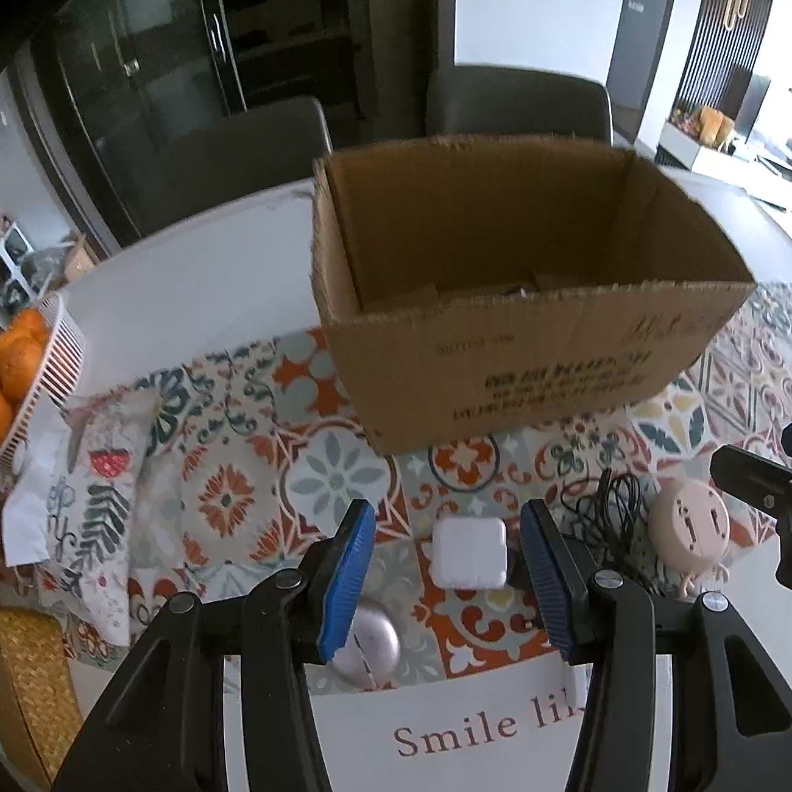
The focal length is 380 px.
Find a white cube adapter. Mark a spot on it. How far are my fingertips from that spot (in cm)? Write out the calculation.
Where the fingertips would meet: at (446, 511), depth ≈ 13.1 cm
White cube adapter: at (469, 551), depth ≈ 20.8 cm
Ahead = object depth − fingertip depth = 20.8 − 13.1 = 7.7 cm
Right of the fingertips ≈ 1.3 cm
Down from the fingertips ≈ 4.5 cm
Total distance = √(ahead² + right² + down²) = √(7.7² + 1.3² + 4.5²) = 9.0 cm
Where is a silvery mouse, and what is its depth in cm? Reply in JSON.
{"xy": [368, 646], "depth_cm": 18.3}
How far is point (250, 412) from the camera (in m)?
0.276
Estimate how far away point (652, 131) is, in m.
1.828
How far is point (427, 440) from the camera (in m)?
0.243
